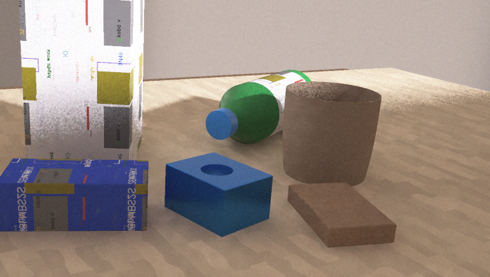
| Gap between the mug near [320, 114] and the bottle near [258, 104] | 3 centimetres |
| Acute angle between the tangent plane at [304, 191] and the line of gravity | 90° |
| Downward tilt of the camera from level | 17° |
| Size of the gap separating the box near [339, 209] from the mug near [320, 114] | 2 centimetres |
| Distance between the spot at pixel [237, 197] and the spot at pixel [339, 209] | 8 centimetres |
